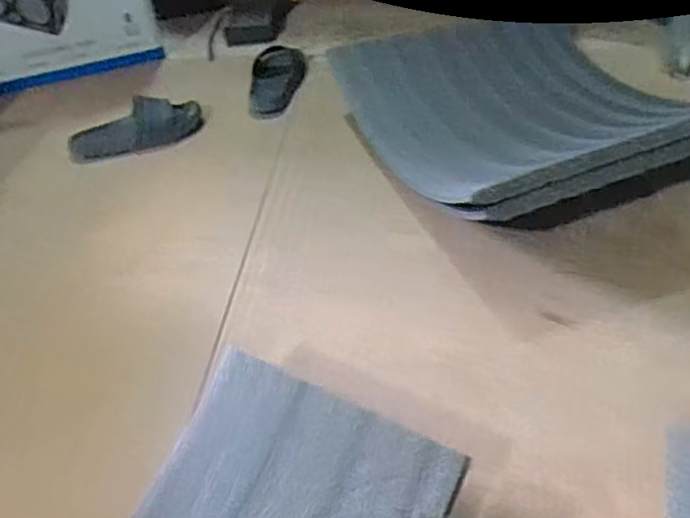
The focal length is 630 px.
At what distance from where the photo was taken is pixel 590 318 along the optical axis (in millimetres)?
823

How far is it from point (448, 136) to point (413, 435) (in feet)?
2.25

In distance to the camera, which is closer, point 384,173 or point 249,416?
point 249,416

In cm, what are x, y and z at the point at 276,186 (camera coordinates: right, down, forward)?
(-12.2, -12.7, 112.0)

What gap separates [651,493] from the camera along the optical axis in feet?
2.10

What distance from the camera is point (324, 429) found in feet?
2.08

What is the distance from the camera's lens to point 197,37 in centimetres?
167.7

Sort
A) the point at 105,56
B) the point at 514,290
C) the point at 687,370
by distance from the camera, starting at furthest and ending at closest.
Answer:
the point at 105,56, the point at 514,290, the point at 687,370

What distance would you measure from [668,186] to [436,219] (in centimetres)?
37.6

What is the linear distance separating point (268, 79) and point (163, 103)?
0.778 feet

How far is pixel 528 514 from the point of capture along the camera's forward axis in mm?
641

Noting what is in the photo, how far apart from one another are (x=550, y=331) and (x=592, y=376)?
84 millimetres

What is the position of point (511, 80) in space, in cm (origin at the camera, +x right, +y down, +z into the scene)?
(32.3, -34.6, 123.0)

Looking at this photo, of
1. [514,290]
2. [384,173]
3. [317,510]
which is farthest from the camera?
[384,173]

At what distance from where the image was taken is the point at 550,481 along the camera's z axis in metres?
0.67

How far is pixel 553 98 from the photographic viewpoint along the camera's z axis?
117.6cm

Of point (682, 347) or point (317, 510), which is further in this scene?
point (682, 347)

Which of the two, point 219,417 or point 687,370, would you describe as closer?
point 219,417

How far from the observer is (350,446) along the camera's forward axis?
0.62 meters

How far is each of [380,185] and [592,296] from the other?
1.302ft

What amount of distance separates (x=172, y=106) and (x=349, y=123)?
0.39 meters

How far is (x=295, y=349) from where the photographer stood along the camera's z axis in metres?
0.84

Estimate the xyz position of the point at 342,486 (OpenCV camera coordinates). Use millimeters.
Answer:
(-3, 217, 605)
